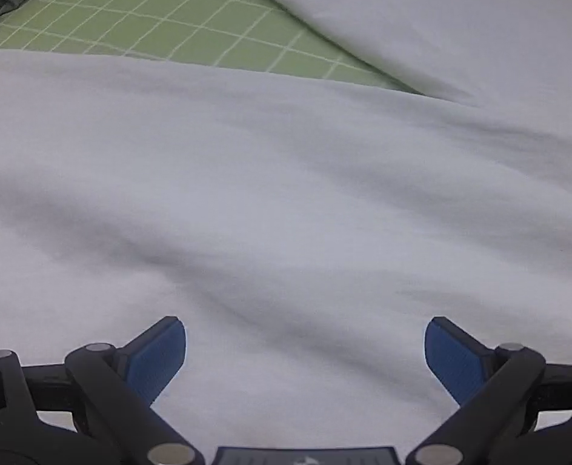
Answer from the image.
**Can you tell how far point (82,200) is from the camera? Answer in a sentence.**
It's about 0.227 meters away.

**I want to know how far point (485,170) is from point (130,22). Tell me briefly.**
~0.302 meters

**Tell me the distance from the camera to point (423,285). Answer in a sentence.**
I'd estimate 0.207 meters.

